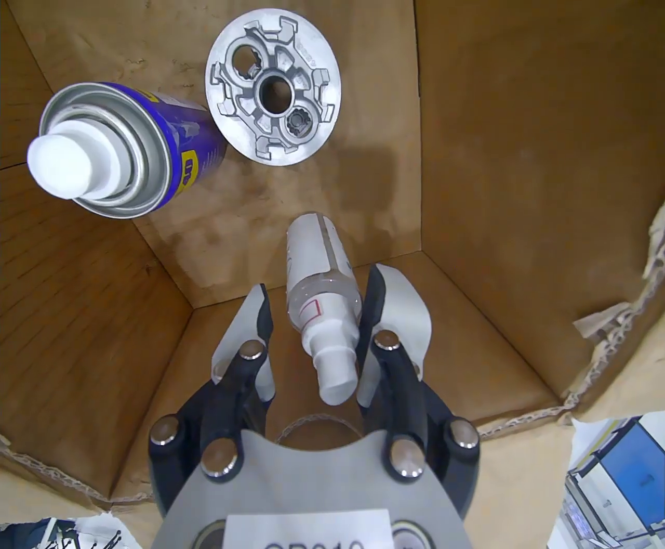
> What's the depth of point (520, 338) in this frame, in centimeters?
Its depth is about 12.7 centimeters.
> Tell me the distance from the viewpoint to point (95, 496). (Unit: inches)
Approximately 4.8 inches.
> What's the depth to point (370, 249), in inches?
8.7 inches from the camera.
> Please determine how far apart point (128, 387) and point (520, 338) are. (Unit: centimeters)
approx 22.9 centimeters
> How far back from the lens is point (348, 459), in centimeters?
It's roughly 6.3 centimeters from the lens.
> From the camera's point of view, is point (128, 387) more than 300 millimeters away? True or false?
false
